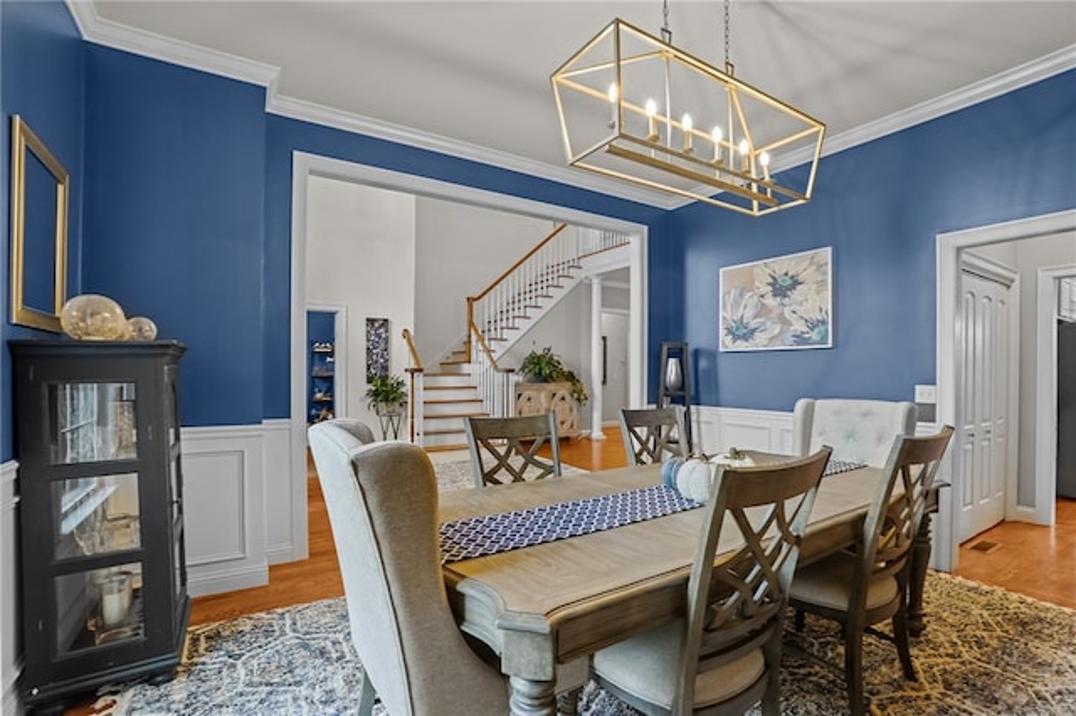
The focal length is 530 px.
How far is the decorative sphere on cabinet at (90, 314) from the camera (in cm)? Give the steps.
Edge pixels: (60, 319), (128, 320)
Physical size ≈ 26.4 cm
Apparent size = sqrt((128 - 60)^2 + (320 - 319)^2) = 68 px
Depth = focal length * physical size / apparent size = 530 * 26.4 / 68 = 205.8 cm
